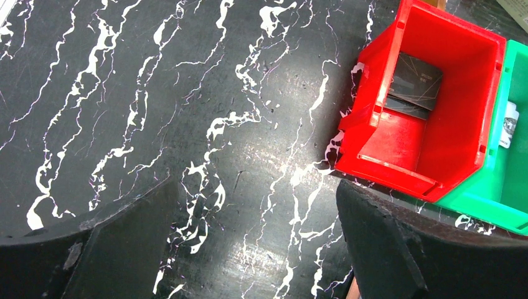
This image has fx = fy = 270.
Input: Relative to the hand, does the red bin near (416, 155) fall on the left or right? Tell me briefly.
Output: Right, that's it.
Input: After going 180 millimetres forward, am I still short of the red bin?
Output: no
